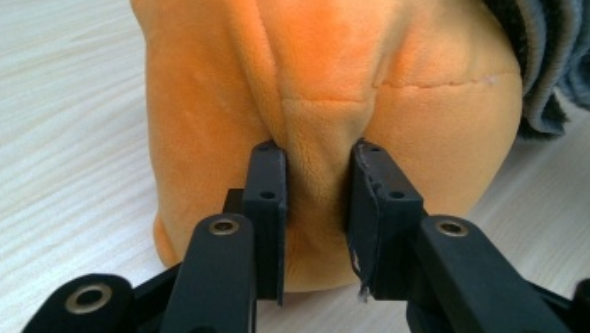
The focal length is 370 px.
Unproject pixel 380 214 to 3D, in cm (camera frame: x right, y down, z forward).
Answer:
(1.7, 1.0, 7.6)

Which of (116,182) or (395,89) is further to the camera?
(116,182)

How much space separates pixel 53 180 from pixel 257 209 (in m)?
0.138

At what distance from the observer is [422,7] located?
111mm

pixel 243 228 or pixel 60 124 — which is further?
pixel 60 124

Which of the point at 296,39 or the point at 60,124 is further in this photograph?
the point at 60,124

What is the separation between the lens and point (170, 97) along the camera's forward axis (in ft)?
0.331

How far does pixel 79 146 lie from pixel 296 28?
134 mm

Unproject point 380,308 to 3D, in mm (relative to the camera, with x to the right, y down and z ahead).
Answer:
(33, 56, 148)

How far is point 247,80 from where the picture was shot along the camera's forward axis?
0.095 meters

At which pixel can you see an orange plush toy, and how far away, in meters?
(323,68), 0.104 meters

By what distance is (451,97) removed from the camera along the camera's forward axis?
0.115 metres

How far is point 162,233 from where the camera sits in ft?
0.452

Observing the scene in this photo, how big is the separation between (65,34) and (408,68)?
22.8 centimetres

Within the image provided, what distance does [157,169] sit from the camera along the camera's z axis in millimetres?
116

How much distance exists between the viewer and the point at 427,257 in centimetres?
6.8

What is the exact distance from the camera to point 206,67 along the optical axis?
9.6cm

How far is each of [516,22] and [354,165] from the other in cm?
8.3
